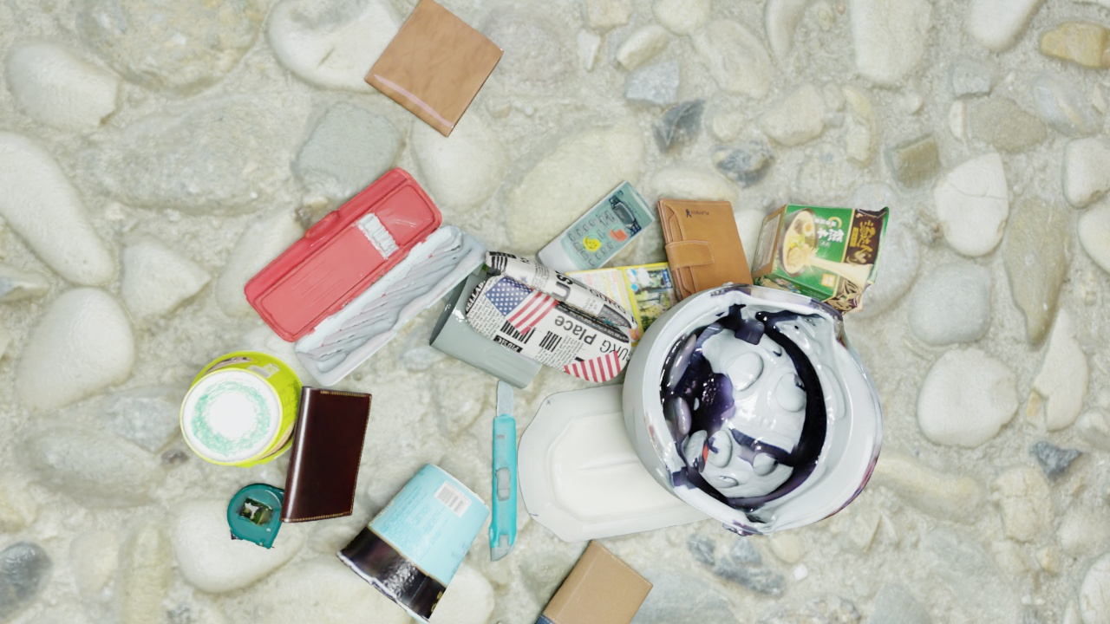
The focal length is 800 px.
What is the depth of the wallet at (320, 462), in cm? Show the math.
Endpoints: (336, 390), (315, 520)
Real size: about 12.4 cm
Apparent size = sqrt((336 - 315)^2 + (520 - 390)^2) = 132 px
Distance = focal length * real size / apparent size = 800 * 12.4 / 132 = 75.2 cm
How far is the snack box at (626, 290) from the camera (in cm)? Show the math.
Endpoints: (567, 273), (639, 337)
Real size: about 10.1 cm
Apparent size = sqrt((639 - 567)^2 + (337 - 273)^2) = 96 px
Distance = focal length * real size / apparent size = 800 * 10.1 / 96 = 84.2 cm
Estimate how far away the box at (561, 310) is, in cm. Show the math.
Endpoints: (475, 286), (629, 355)
Real size: about 15.9 cm
Apparent size = sqrt((629 - 475)^2 + (355 - 286)^2) = 169 px
Distance = focal length * real size / apparent size = 800 * 15.9 / 169 = 75.3 cm
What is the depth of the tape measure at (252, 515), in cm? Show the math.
Endpoints: (265, 483), (265, 548)
Real size: about 6.1 cm
Apparent size = 548 - 483 = 65 px
Distance = focal length * real size / apparent size = 800 * 6.1 / 65 = 75.1 cm
